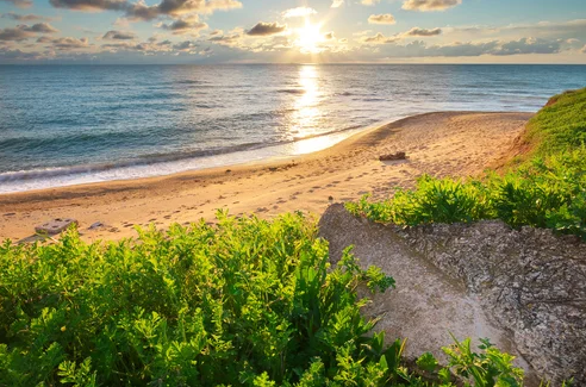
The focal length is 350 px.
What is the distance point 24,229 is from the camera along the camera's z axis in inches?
419

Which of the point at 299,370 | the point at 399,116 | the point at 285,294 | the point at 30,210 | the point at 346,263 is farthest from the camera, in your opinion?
the point at 399,116

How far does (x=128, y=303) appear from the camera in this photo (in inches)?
96.5

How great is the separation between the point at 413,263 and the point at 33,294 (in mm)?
3312

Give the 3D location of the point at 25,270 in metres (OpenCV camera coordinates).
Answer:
(-1.97, 0.57, 2.52)

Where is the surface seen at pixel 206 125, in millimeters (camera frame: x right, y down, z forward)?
(-7481, -5870, 30108)

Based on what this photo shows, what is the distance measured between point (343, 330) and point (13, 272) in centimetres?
240

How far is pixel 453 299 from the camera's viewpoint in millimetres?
3165

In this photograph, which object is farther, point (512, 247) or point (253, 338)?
point (512, 247)

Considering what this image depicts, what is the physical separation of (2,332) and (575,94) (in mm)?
22310

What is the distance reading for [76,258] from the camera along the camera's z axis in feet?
9.65

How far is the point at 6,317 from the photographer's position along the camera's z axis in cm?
245

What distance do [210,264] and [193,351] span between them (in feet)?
3.06

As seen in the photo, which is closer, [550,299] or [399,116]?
[550,299]

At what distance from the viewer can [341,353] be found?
206 centimetres

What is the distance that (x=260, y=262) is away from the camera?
2.82 metres

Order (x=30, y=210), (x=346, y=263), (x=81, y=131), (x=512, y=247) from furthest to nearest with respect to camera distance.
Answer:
(x=81, y=131), (x=30, y=210), (x=512, y=247), (x=346, y=263)

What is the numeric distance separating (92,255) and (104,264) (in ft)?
1.13

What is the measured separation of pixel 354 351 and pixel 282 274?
0.77 metres

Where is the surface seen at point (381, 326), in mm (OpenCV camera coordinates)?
(725, 1096, 2968)

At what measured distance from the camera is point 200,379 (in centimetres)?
207

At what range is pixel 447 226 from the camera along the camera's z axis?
3.91 metres

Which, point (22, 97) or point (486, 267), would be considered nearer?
point (486, 267)
